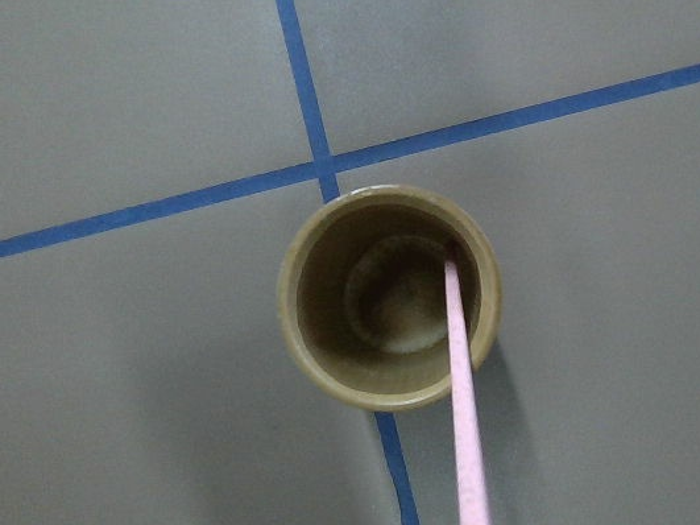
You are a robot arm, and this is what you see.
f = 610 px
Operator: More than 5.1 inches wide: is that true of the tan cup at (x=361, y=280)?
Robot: no
